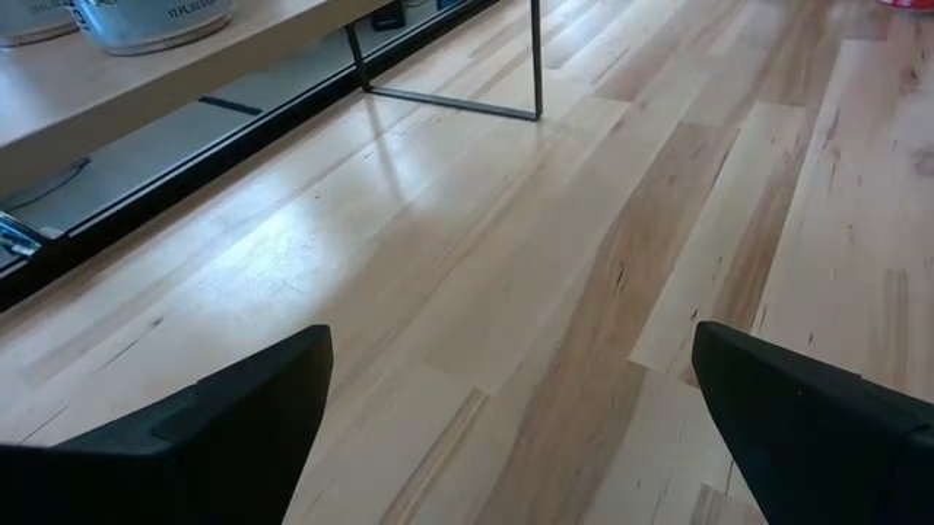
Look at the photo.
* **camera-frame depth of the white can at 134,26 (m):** 0.170
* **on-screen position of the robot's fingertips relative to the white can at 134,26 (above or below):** below
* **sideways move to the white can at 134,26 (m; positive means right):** -0.133
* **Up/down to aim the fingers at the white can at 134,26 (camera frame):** up
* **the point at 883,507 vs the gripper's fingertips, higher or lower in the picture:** lower
